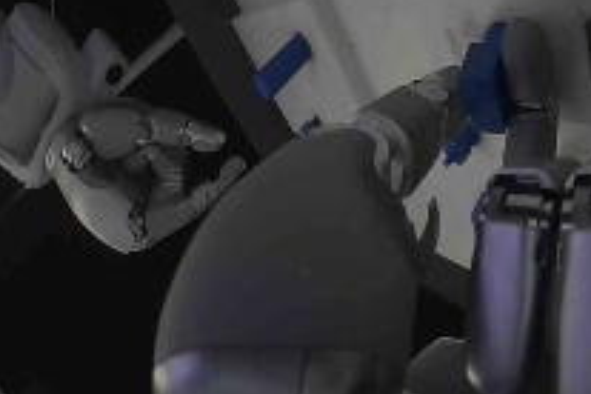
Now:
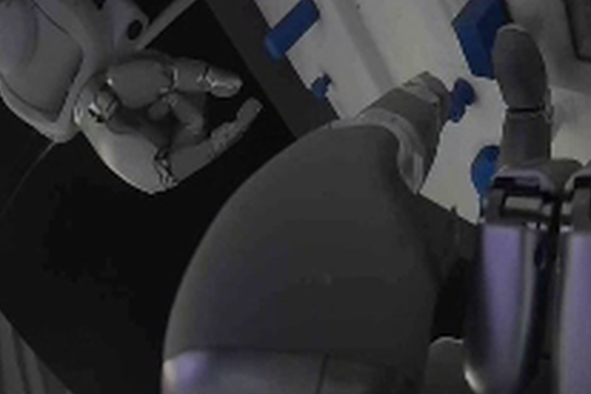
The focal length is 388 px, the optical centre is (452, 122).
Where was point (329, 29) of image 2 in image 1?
[322, 70]
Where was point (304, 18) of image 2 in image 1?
[294, 58]
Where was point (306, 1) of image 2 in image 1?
[298, 40]
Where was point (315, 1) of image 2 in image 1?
[307, 40]
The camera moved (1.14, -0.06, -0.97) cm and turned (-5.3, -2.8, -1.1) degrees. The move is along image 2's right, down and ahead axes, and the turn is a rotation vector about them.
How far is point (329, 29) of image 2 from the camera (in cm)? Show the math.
Match in image 1: (322, 70)
Lens distortion: too large to triangulate
Estimated depth: about 24.6 cm
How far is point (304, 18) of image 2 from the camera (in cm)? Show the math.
Match in image 1: (294, 58)
Lens distortion: too large to triangulate
Estimated depth: about 23.3 cm
